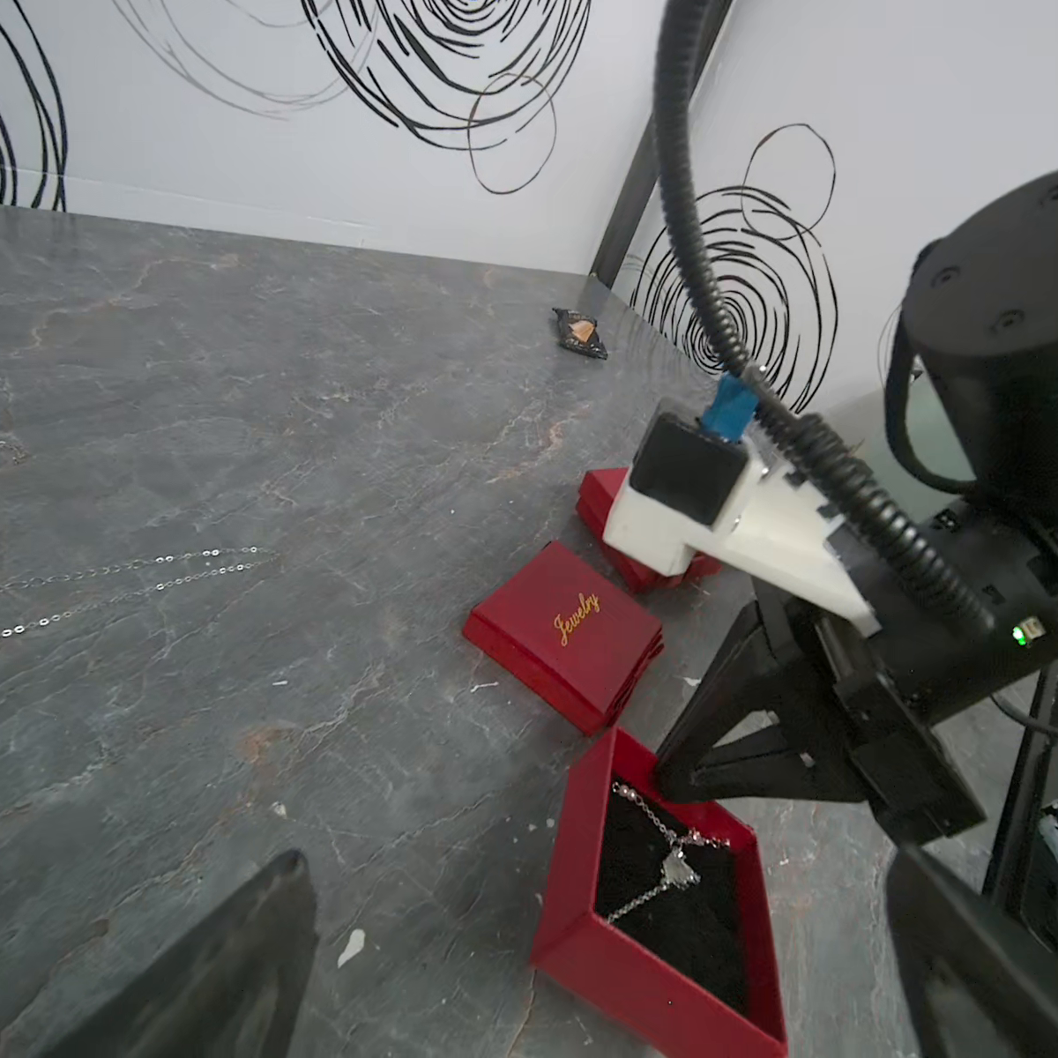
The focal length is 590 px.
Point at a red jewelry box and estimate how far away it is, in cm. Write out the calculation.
Location: (560, 626)
Edge pixels: (506, 583), (633, 686)
Apparent span = sqrt((633 - 506)^2 + (686 - 583)^2) = 164 px
True span: about 8.6 cm
Depth = focal length * true span / apparent span = 590 * 8.6 / 164 = 30.9 cm
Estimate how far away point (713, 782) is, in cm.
23.3
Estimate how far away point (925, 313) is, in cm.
15.1
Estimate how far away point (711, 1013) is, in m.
0.18
